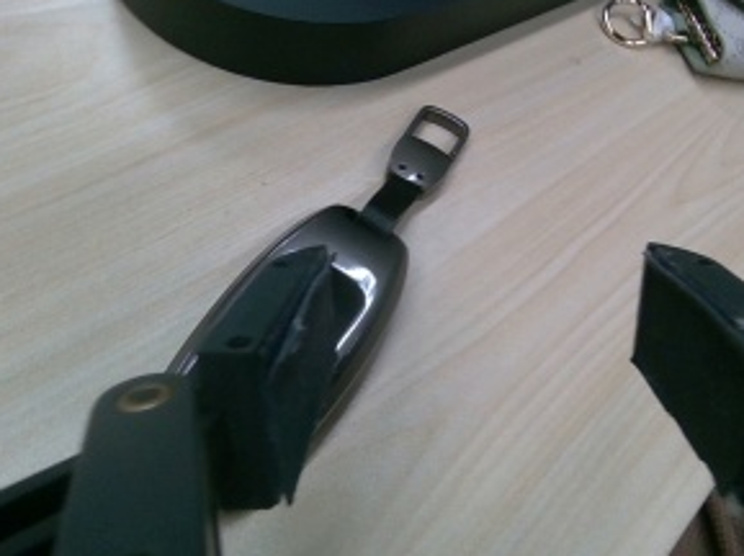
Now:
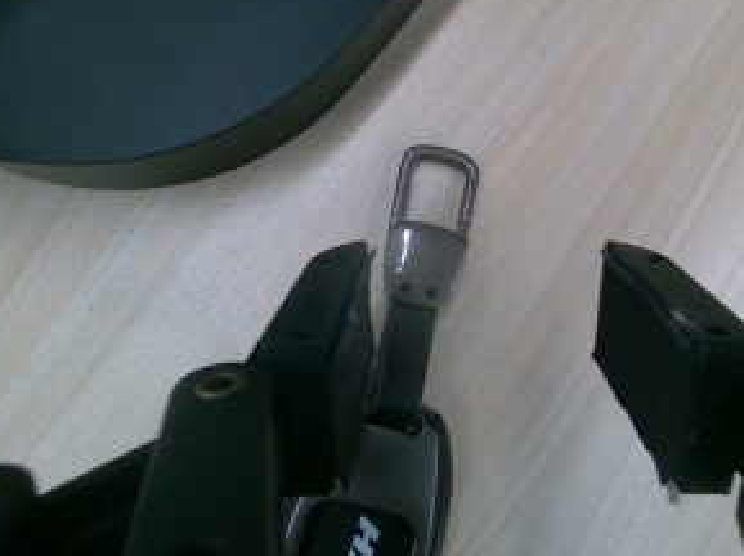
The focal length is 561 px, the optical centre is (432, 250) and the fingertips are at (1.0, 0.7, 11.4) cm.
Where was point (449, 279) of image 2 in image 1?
[434, 178]
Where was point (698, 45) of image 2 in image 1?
[630, 126]
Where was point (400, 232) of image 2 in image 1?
[407, 140]
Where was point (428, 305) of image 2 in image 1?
[415, 183]
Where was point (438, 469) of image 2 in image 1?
[392, 271]
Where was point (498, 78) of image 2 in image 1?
[494, 99]
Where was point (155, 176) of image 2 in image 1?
[247, 59]
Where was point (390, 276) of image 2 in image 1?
[393, 158]
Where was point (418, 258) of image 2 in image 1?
[416, 156]
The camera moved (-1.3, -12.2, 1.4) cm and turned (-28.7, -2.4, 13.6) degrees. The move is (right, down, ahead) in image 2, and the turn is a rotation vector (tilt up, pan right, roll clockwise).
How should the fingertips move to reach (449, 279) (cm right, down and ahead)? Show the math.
Match in image 1: (434, 178)
Lens distortion: small
Corrected for the turn = (434, 178) rotated by (28.7, 2.4, -13.6) degrees = (401, -156)
Parallax in y = -156 - 279 = -435 px
Pixels from centre = -156 - 250 = -406 px
Depth = (focal length × move down - pixels from centre × move ahead) / parallax = (561 × (-12.2) - (-406) × 1.4) / (-435) = (-6844.2 - (-568.4)) / (-435) = -6275.8 / (-435) = 14.4 cm
Right of the camera = (x - centre x) × depth / focal length = (449 - 432) × 14.4 / 561 = 0.4 cm
Down from the camera = (y - centre y) × depth / focal length = (279 - 250) × 14.4 / 561 = 0.7 cm
Offset = (right, down, depth) - fingertips = (0.4, 0.7, 14.4) - (1.0, 0.7, 11.4) = (-0.6, 0.0, 3.0) cm
Is that point where the fingertips would close? no
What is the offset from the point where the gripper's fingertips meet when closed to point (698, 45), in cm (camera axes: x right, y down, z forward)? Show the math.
Match in image 1: (630, 126)
Lens distortion: small
Corrected for the turn = (630, 126) rotated by (28.7, 2.4, -13.6) degrees = (639, -315)
Parallax in y = -315 - 45 = -360 px
Pixels from centre = -315 - 250 = -565 px
Depth = (focal length × move down - pixels from centre × move ahead) / parallax = (561 × (-12.2) - (-565) × 1.4) / (-360) = (-6844.2 - (-791)) / (-360) = -6053.2 / (-360) = 16.8 cm
Right of the camera = (x - centre x) × depth / focal length = (698 - 432) × 16.8 / 561 = 8.0 cm
Down from the camera = (y - centre y) × depth / focal length = (45 - 250) × 16.8 / 561 = -6.1 cm
Offset = (right, down, depth) - fingertips = (8.0, -6.1, 16.8) - (1.0, 0.7, 11.4) = (7.0, -6.8, 5.4) cm
Is that point where the fingertips would close? no
